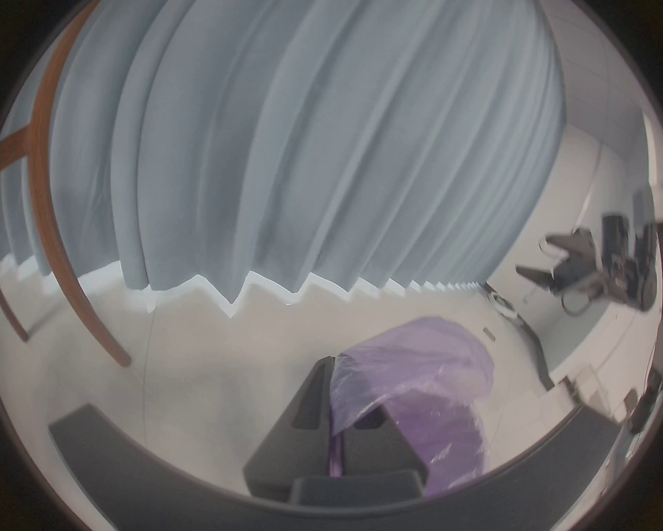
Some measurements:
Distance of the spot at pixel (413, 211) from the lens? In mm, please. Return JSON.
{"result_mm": 566}
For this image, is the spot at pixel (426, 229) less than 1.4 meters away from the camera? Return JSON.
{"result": true}
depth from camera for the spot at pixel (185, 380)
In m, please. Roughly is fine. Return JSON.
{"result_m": 0.24}
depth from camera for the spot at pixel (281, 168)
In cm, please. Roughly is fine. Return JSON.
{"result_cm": 36}
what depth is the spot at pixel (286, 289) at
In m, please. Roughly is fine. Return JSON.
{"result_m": 0.53}
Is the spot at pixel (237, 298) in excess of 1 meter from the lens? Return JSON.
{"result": false}
